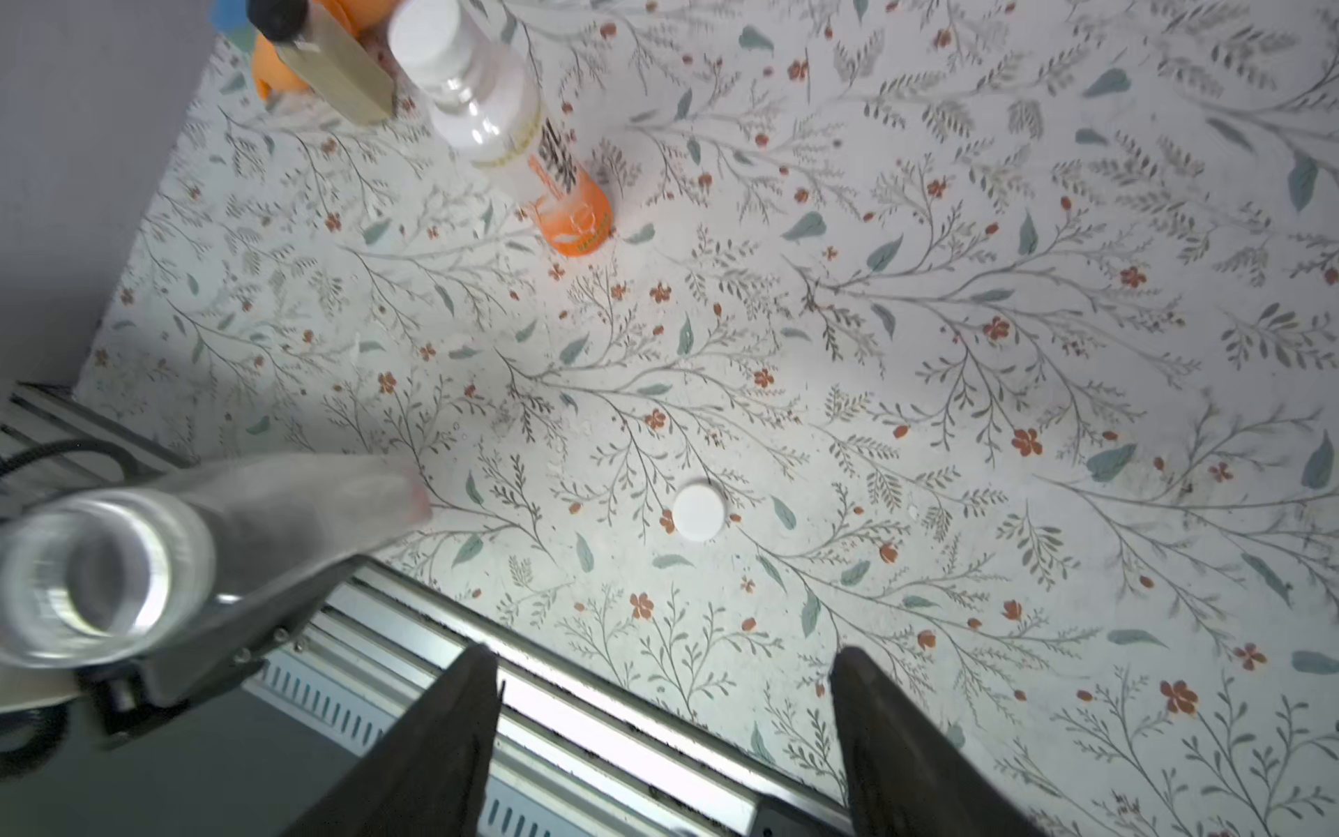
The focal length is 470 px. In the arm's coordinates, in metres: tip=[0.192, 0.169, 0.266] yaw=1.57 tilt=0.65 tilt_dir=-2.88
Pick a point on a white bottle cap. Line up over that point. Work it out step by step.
White bottle cap: at (699, 503)
Where the gripper would land: (735, 542)
Offset right in the picture ≈ -0.026 m
Offset up in the picture ≈ 0.026 m
Picture right, in the arm's axes = (cos(yaw), sin(yaw)) = (cos(1.57), sin(1.57)) = (0.001, 1.000)
Picture up, in the arm's axes = (-sin(yaw), cos(yaw)) = (-1.000, 0.001)
Move = offset right × picture right + offset up × picture up = -0.026 × (0.001, 1.000) + 0.026 × (-1.000, 0.001) = (-0.026, -0.026) m
Goal = tip + move = (0.192, 0.169) + (-0.026, -0.026) = (0.166, 0.143) m
Length of the move = √((-0.026)² + (-0.026)²) = 0.037 m
Lined up before the move (within 0.02 m)? 0.037 ≥ 0.02, so no
